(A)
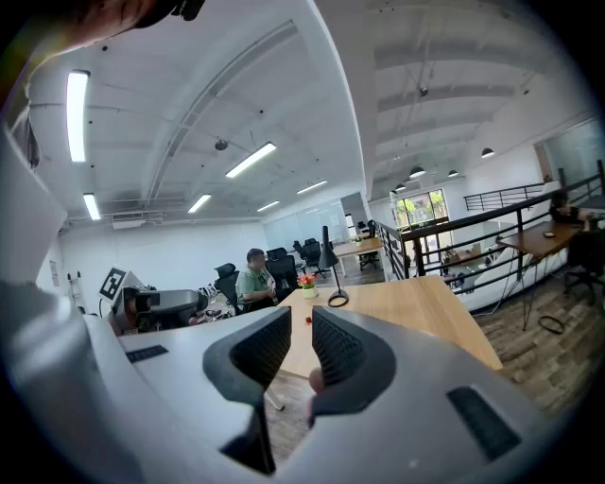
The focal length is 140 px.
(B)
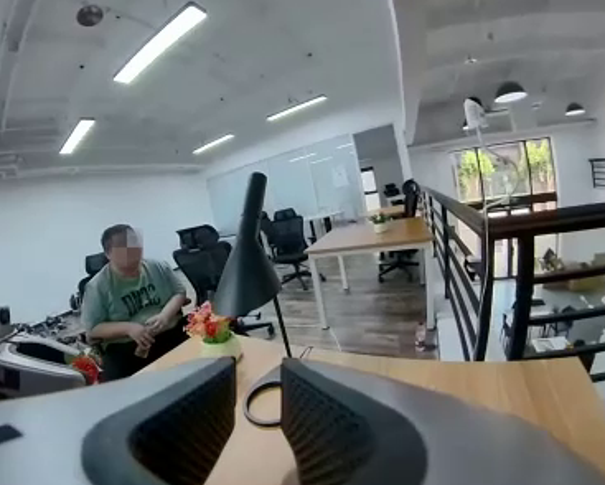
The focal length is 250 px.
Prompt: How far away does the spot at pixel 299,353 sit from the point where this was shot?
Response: around 2.3 feet

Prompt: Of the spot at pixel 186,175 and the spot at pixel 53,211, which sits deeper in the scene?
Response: the spot at pixel 186,175

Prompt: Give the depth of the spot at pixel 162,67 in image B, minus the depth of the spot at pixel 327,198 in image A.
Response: -9.2 feet

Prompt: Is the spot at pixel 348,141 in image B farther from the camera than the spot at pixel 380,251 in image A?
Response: yes

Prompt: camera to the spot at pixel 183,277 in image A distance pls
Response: around 12.8 feet

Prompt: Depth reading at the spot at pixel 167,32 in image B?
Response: around 4.8 feet

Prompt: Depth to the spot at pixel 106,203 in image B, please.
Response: around 13.9 feet

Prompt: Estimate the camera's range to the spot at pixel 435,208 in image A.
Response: around 16.0 feet

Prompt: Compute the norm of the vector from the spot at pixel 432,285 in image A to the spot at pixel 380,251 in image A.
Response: around 5.0 feet

